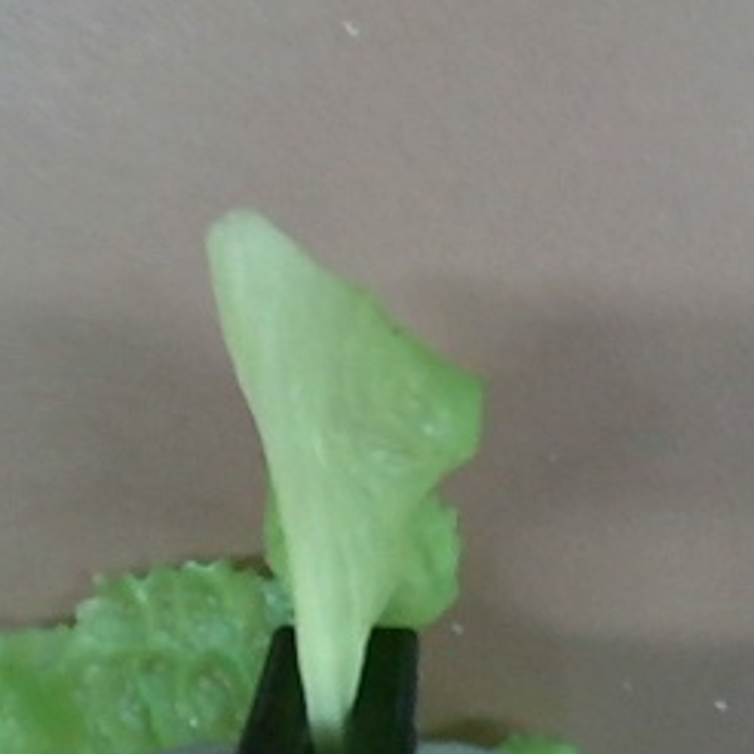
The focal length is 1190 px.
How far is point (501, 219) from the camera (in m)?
0.178
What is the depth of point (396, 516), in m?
0.156
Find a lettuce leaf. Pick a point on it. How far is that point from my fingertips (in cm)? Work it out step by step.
Where the fingertips would meet: at (349, 703), depth ≈ 16.4 cm
Lettuce leaf: at (335, 406), depth ≈ 15.5 cm
Forward = object depth - fingertip depth = 15.5 - 16.4 = -0.9 cm
Right of the fingertips ≈ -0.1 cm
Down from the fingertips ≈ -4.2 cm
Straight-line distance = √(forward² + right² + down²) = √((-0.9)² + (-0.1)² + (-4.2)²) = 4.3 cm
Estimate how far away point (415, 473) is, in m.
0.158
